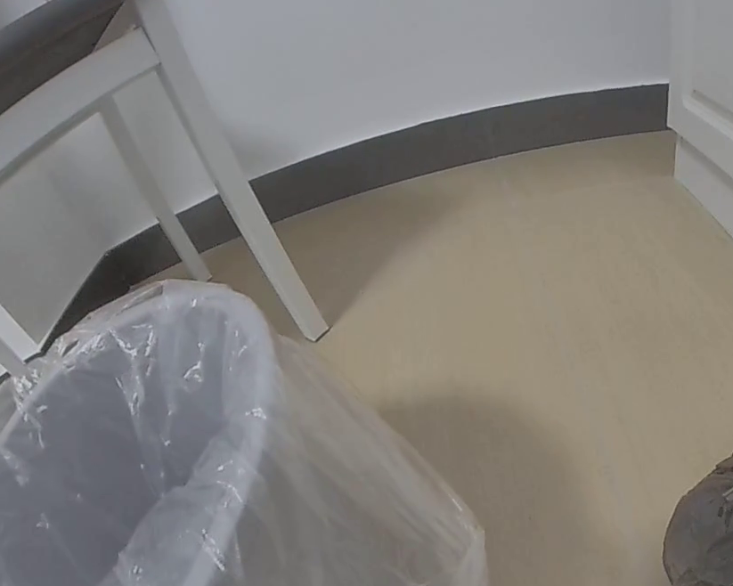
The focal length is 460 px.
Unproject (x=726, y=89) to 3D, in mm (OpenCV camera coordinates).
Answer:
(368, -266, 425)

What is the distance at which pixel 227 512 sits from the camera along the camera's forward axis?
131mm

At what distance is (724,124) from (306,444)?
574 mm

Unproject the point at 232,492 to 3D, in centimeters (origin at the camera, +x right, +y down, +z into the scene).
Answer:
(-4.4, 5.6, 13.6)

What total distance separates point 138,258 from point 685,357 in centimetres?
102.1

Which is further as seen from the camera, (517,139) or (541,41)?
(517,139)

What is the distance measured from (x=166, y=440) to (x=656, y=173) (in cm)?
75.2

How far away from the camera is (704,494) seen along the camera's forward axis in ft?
0.522

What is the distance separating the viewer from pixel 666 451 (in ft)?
1.010

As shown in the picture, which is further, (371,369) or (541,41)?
(541,41)

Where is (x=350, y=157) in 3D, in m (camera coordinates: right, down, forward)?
(-0.036, -0.245, 0.894)

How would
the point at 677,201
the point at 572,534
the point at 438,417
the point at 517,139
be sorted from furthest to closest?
the point at 517,139 → the point at 677,201 → the point at 438,417 → the point at 572,534

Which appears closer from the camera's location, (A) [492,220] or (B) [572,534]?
(B) [572,534]

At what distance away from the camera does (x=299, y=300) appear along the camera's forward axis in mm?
585

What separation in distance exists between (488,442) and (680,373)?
19.9 centimetres

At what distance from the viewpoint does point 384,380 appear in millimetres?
505

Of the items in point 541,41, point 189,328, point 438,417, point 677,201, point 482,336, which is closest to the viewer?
point 189,328

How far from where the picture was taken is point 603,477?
1.035 feet

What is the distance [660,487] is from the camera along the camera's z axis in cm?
28.6

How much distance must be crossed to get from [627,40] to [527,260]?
18.98 inches

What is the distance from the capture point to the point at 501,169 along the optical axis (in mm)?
826

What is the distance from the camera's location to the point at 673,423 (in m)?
0.326

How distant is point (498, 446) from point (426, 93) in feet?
2.126
